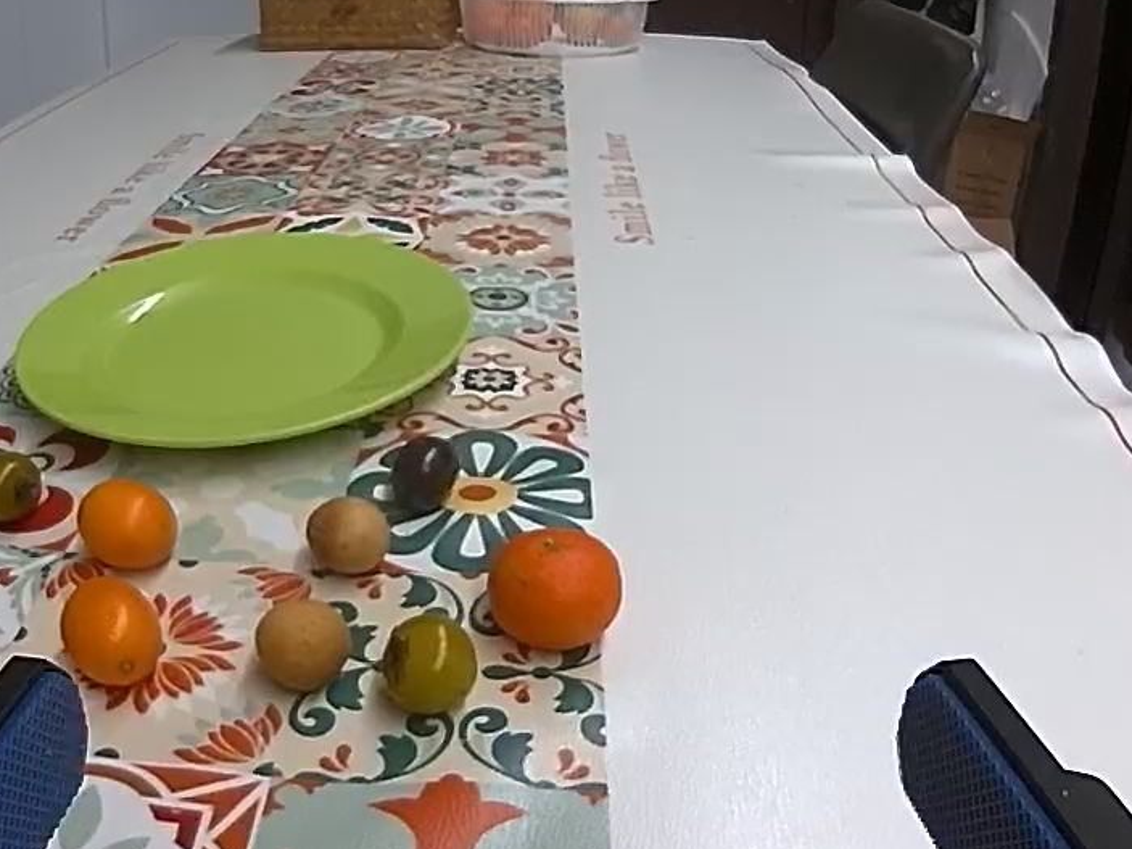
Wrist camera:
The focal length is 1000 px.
If this camera image were flipped horizontally twice, which side of the tan round fruit @ (303, 638) would the oval orange fruit @ (554, 587) be on: right or left? Answer: right
Measuring how far the oval orange fruit @ (554, 587) is from the tan round fruit @ (303, 638), with the tape's end hooked on the tan round fruit @ (303, 638), which way does the tape run across the photo: left or right? Answer: right
To protect a centred gripper from the woven box @ (330, 5), on which side should a bumper pad go, right or left? Answer: left
